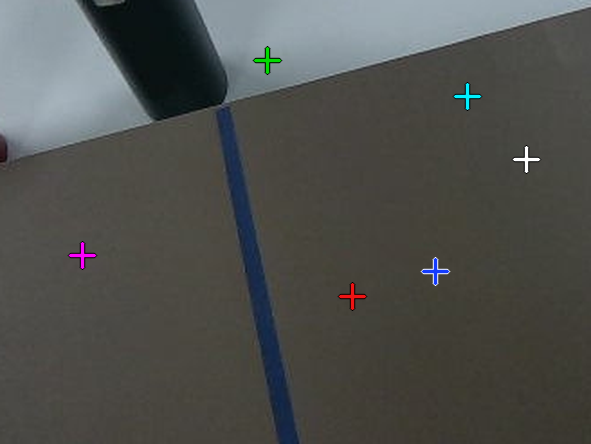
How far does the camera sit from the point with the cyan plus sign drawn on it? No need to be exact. 46 centimeters.
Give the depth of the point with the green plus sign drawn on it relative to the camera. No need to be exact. 56 centimeters.
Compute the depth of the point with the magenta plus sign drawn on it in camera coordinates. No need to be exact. 47 centimeters.
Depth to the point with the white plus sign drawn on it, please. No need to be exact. 44 centimeters.
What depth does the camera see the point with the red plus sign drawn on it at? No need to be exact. 43 centimeters.
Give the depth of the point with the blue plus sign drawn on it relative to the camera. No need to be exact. 42 centimeters.
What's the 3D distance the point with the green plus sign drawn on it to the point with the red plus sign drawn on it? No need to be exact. 20 centimeters.
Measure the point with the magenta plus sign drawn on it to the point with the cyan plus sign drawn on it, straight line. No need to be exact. 23 centimeters.
